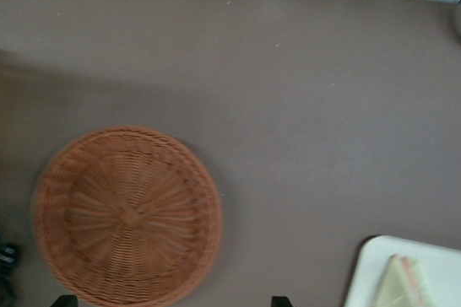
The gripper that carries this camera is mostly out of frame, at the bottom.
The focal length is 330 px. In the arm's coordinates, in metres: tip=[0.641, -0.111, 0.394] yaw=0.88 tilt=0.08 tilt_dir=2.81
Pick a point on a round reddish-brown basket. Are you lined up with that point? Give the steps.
Round reddish-brown basket: pixel (128, 207)
Spot straight below the gripper: (199, 207)
Offset right in the image: about -0.117 m
Offset up in the image: about -0.001 m
Image right, in the arm's axes = (cos(yaw), sin(yaw)) = (cos(0.88), sin(0.88)) = (0.637, 0.771)
Image up, in the arm's axes = (-sin(yaw), cos(yaw)) = (-0.771, 0.637)
Move = offset right * image right + offset up * image up = -0.117 * (0.637, 0.771) + (-0.001) * (-0.771, 0.637) = (-0.074, -0.091) m
New position = tip + move = (0.641, -0.111) + (-0.074, -0.091) = (0.567, -0.202) m
Length of the move = sqrt((-0.074)^2 + (-0.091)^2) = 0.117 m
Lined up (within 0.02 m)? 0.117 >= 0.02, so no
